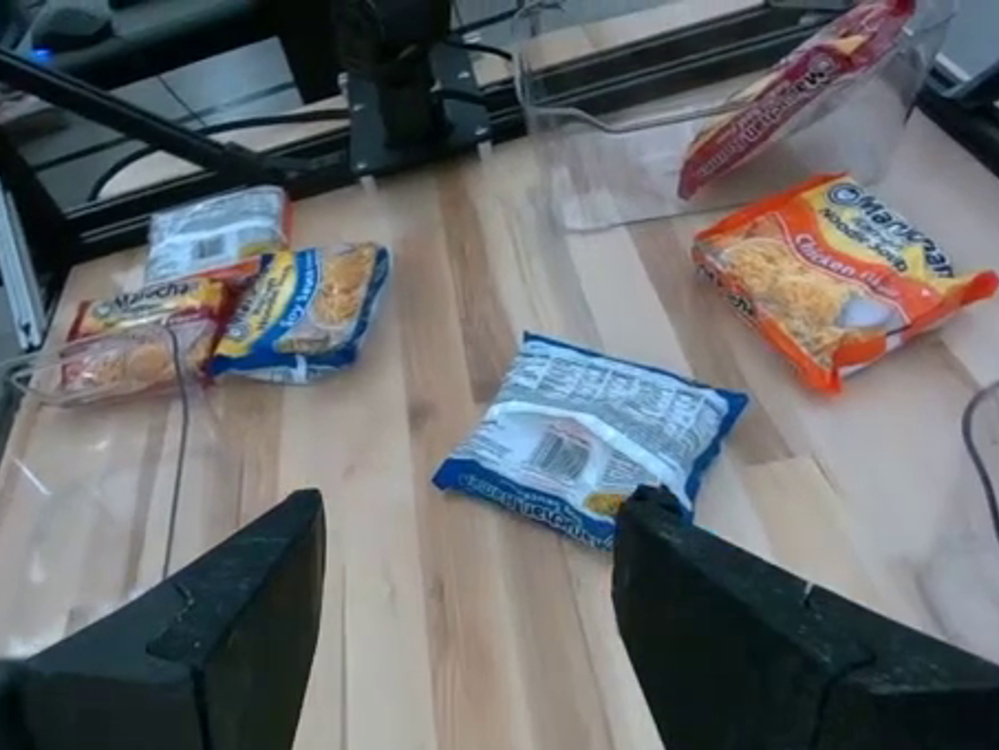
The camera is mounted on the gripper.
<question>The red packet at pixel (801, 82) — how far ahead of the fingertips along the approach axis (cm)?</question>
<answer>About 37.6 centimeters.</answer>
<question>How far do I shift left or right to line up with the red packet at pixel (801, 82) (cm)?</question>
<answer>Right by 23.0 centimeters.</answer>
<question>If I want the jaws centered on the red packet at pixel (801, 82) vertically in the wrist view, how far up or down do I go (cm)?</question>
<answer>Up by 8.7 centimeters.</answer>
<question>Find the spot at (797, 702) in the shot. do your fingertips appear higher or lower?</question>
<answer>Higher.</answer>
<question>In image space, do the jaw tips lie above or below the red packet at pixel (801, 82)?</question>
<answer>Below.</answer>
